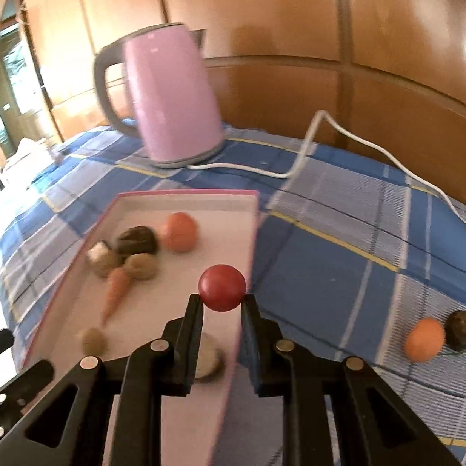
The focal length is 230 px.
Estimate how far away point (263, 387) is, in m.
0.06
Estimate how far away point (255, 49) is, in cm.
31.9
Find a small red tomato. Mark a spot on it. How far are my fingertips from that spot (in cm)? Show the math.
Where the fingertips would meet: pixel (223, 302), depth ~ 12.9 cm
Small red tomato: pixel (221, 286), depth ~ 11.1 cm
Ahead = object depth - fingertip depth = 11.1 - 12.9 = -1.8 cm
Right of the fingertips ~ -0.1 cm
Down from the fingertips ~ -1.4 cm
Straight-line distance = sqrt(ahead**2 + right**2 + down**2) = sqrt((-1.8)**2 + (-0.1)**2 + (-1.4)**2) = 2.3 cm
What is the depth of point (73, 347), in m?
0.17
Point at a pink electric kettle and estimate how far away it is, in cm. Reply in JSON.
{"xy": [173, 99], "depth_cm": 28.9}
